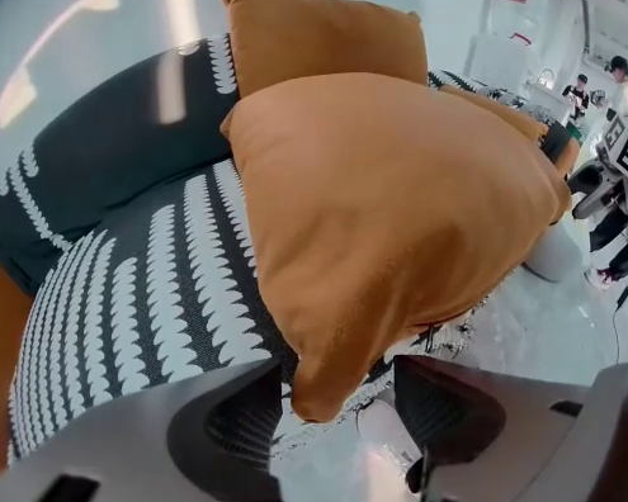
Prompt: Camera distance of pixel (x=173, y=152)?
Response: 0.386 m

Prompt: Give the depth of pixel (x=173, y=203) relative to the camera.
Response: 0.322 m

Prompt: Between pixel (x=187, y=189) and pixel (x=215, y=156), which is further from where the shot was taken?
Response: Pixel (x=215, y=156)

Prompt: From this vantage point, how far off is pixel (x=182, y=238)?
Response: 0.243 m

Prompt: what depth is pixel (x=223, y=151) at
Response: 0.445 m

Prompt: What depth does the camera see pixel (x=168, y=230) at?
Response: 0.263 m

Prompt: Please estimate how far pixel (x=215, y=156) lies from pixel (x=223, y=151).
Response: 0.025 m

